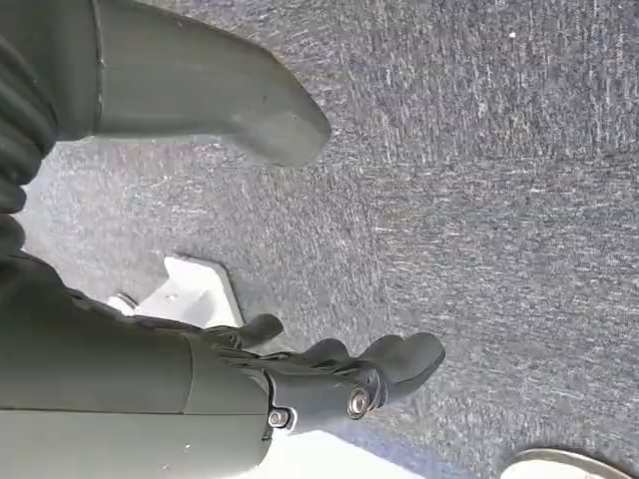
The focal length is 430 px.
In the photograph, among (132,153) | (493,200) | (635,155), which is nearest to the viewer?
(635,155)

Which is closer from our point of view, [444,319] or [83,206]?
[444,319]

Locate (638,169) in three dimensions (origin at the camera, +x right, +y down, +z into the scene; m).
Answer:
(0.435, -0.096, 0.577)

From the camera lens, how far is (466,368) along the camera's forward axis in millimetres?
950

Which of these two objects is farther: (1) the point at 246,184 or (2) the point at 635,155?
(1) the point at 246,184

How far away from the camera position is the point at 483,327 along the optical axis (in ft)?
2.85

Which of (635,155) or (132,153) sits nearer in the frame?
(635,155)

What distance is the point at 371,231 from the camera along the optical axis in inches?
36.97

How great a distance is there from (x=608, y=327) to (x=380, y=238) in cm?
44.3

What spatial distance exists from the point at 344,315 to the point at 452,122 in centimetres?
59.5

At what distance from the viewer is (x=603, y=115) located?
0.57m

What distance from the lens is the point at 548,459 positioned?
895 millimetres

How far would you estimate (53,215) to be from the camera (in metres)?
2.27

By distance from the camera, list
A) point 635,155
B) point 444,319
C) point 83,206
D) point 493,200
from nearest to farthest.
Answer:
point 635,155
point 493,200
point 444,319
point 83,206

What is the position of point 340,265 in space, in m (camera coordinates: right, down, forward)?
(0.053, 0.065, 1.054)

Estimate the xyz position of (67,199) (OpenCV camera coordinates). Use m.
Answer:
(-1.183, -0.190, 2.035)

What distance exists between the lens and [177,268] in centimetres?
149.5

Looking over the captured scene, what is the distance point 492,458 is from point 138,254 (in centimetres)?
147.2

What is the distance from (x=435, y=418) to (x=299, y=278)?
50.7 centimetres

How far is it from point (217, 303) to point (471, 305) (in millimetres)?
874

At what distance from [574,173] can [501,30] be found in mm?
233

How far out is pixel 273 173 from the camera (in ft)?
3.46

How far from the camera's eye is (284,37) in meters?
0.86
